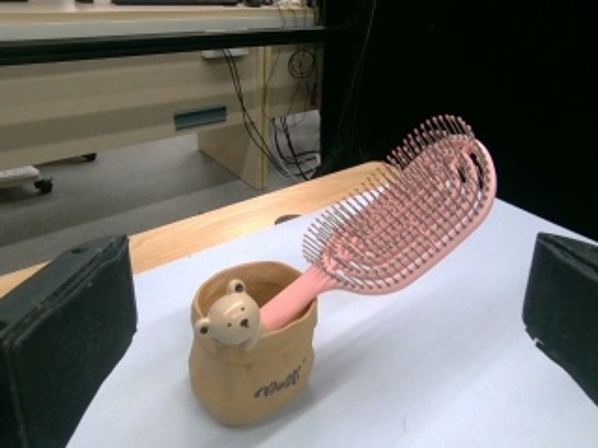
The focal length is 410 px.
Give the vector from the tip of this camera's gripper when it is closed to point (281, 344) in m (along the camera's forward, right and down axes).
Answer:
(0.120, -0.016, 0.062)

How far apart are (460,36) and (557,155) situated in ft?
1.60

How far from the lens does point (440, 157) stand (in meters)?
0.25

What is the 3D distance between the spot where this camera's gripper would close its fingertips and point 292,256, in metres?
0.31

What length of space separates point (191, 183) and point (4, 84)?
2.818ft

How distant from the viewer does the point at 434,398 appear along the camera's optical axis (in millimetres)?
288

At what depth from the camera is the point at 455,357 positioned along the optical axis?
1.051 feet

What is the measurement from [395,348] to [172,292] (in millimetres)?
197

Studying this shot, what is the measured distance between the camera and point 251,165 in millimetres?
1803

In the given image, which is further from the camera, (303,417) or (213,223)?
(213,223)

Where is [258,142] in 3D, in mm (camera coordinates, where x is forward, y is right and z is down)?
(1712, -171, -343)

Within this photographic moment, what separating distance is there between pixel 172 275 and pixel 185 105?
3.948 ft

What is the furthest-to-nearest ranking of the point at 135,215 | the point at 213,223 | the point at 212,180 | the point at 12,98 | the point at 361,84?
the point at 212,180 → the point at 135,215 → the point at 361,84 → the point at 12,98 → the point at 213,223

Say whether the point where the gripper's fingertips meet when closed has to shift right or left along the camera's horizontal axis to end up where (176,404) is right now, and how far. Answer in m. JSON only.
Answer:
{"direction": "left", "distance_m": 0.089}

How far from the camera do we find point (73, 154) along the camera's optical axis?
1.29 meters

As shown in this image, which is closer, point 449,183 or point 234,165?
point 449,183

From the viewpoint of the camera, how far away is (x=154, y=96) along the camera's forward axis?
53.50 inches

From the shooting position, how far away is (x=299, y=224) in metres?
0.47

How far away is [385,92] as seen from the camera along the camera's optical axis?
1520mm

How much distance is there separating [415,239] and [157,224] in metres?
1.46

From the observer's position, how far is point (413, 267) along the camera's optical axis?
23.4cm

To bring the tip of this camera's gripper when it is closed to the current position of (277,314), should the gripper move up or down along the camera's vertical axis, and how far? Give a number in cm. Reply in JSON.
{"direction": "down", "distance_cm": 4.8}

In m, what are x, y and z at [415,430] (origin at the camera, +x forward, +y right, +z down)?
(0.267, 0.076, 0.136)

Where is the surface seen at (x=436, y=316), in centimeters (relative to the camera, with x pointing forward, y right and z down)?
(35.7, 12.0, 8.1)

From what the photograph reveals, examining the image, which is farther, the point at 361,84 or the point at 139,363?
the point at 361,84

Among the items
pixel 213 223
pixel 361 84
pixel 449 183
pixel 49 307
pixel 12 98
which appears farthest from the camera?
pixel 361 84

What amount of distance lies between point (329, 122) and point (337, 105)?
3.15 inches
